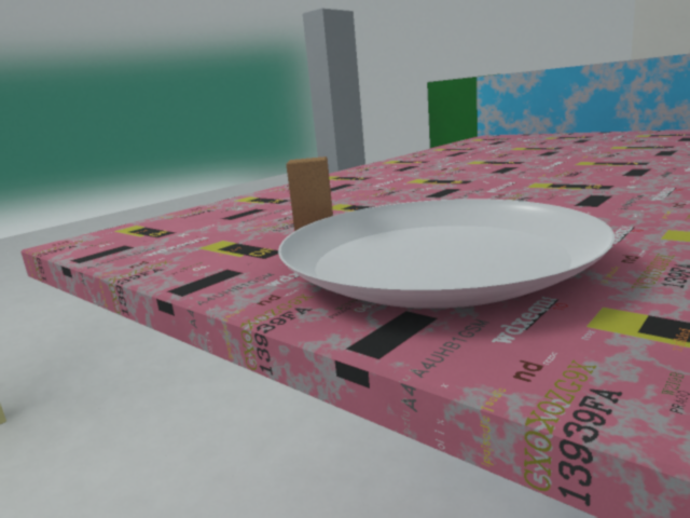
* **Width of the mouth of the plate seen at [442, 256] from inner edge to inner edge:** 21 cm
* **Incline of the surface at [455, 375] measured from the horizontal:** 0 degrees
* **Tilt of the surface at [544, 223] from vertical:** 55 degrees
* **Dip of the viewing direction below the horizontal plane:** 17 degrees
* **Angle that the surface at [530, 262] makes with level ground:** 0 degrees
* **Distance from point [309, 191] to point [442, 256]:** 13 cm
